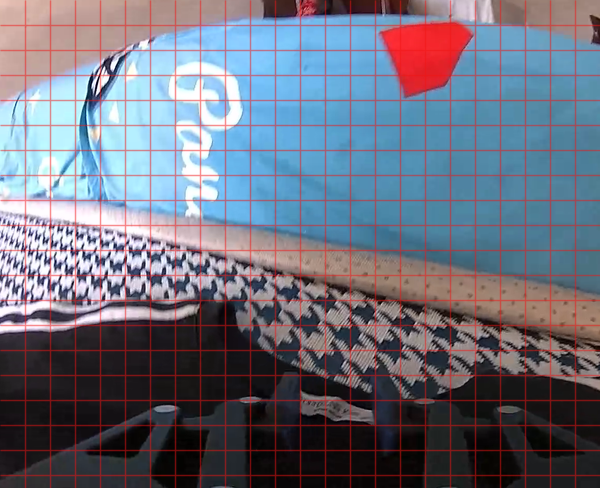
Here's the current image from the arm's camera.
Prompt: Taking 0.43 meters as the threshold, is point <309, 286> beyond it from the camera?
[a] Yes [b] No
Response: b

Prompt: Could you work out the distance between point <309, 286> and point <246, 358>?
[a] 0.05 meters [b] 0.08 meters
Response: b

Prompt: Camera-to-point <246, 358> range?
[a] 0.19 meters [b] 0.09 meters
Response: a

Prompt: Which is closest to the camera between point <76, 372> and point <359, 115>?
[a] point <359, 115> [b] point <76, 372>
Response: b

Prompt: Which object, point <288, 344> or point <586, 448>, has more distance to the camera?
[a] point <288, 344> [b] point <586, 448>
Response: a

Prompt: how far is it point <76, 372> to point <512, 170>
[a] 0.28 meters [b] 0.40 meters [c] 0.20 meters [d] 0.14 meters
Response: a

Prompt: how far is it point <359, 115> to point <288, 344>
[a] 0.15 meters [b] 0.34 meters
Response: a

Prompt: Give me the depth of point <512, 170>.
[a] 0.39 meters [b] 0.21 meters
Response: b

